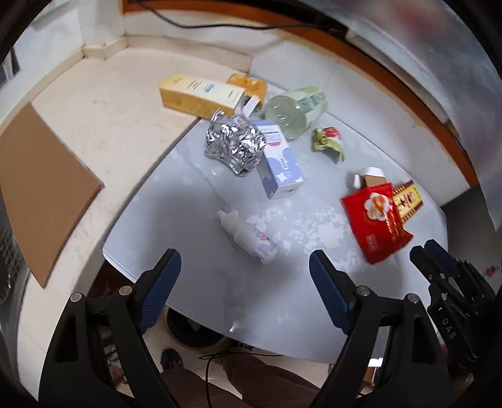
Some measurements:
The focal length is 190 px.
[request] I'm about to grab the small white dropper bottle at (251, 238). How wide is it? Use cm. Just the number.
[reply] 2.7
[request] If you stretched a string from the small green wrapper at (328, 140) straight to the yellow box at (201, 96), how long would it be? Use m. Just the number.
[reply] 0.187
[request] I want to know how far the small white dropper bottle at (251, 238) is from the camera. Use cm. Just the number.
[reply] 18.1
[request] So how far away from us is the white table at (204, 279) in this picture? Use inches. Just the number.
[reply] 7.1
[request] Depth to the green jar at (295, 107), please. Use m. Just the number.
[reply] 0.224
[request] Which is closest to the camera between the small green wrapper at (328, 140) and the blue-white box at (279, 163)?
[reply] blue-white box
